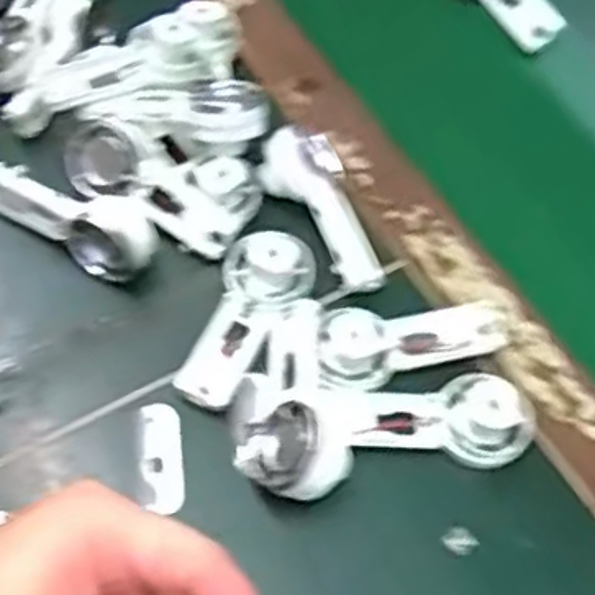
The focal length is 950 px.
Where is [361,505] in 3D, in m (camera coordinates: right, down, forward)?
(0.028, 0.092, 0.427)

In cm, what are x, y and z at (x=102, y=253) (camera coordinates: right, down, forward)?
(-9.4, -2.1, 45.4)

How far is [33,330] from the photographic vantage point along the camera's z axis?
0.448 m

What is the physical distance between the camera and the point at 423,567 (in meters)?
0.418

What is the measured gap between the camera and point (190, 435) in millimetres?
435

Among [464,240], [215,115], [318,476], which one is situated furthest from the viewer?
[464,240]

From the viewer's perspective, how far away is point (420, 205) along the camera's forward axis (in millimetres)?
506

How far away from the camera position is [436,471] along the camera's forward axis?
432mm

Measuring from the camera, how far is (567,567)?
0.423m

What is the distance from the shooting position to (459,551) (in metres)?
0.419

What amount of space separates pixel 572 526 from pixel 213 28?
0.313 metres

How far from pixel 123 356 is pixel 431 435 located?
146 millimetres

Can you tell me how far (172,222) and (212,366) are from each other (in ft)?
0.260

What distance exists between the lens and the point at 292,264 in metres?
0.454

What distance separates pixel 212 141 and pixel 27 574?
0.244m

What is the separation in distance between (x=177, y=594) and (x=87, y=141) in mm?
243

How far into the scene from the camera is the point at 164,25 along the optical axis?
19.14 inches

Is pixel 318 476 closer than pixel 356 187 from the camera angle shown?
Yes

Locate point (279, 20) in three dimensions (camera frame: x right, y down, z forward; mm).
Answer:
(-11, -167, 571)

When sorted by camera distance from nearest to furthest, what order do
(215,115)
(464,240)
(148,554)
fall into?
(148,554) → (215,115) → (464,240)

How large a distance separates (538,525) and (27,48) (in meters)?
0.347

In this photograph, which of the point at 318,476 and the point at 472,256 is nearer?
the point at 318,476
